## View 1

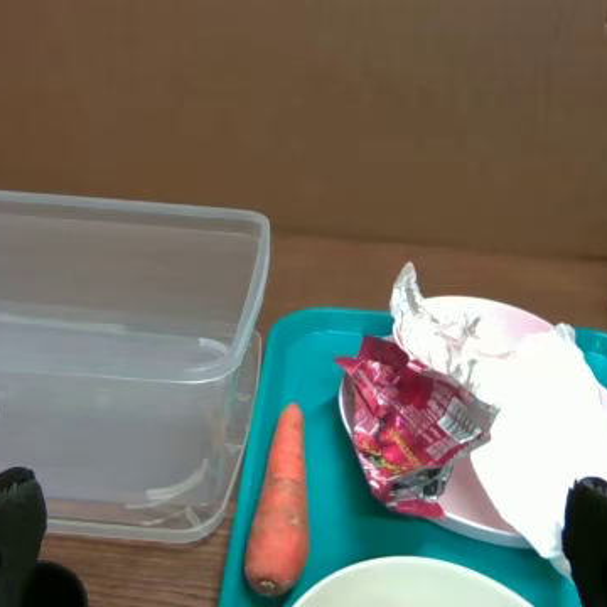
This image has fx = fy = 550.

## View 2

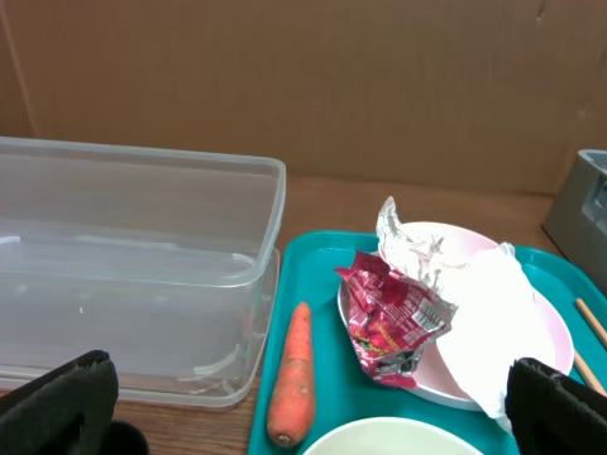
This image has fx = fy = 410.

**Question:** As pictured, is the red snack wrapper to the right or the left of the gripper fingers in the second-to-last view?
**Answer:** right

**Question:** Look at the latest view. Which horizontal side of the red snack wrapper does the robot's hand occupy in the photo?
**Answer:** left

